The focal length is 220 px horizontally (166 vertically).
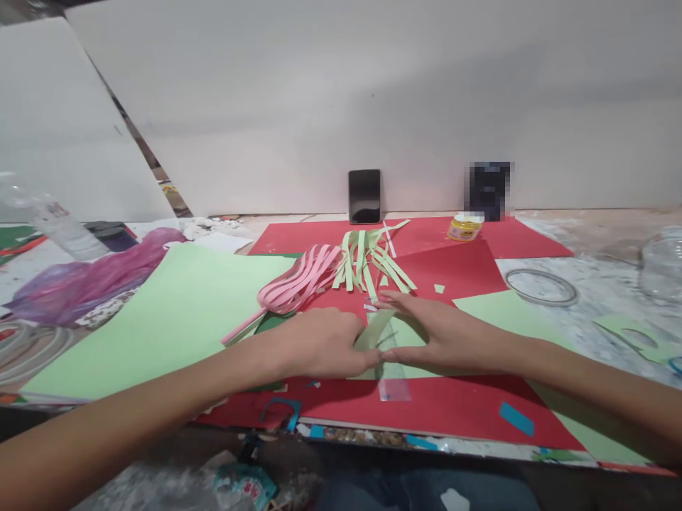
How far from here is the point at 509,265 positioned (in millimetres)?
382

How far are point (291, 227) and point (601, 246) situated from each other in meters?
0.63

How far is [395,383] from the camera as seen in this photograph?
231mm

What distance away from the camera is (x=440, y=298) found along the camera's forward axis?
0.33 meters

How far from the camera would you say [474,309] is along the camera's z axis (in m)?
0.31

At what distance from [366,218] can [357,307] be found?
1.039ft

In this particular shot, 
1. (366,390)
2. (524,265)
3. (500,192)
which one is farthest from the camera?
(500,192)

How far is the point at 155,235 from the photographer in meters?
0.45

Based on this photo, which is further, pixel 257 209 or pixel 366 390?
pixel 257 209

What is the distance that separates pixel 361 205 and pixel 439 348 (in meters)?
0.42

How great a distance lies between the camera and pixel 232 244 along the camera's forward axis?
501 millimetres

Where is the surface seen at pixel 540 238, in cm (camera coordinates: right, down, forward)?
(38.9, -4.3, 44.6)

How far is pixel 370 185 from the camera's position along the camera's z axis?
1.703ft

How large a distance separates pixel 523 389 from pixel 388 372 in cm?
12.5

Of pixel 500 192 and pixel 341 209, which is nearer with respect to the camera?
pixel 500 192

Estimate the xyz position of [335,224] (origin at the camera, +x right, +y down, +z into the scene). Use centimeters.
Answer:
(-1.5, -10.8, 59.3)

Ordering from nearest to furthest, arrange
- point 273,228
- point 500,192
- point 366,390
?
1. point 366,390
2. point 500,192
3. point 273,228

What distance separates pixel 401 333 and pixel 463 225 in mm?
308

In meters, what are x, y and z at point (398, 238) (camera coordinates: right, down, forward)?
(0.124, -0.049, 0.489)

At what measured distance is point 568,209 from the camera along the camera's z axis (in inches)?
21.26

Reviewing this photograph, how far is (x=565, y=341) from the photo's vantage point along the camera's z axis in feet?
0.87

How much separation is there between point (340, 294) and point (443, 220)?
36.0 cm
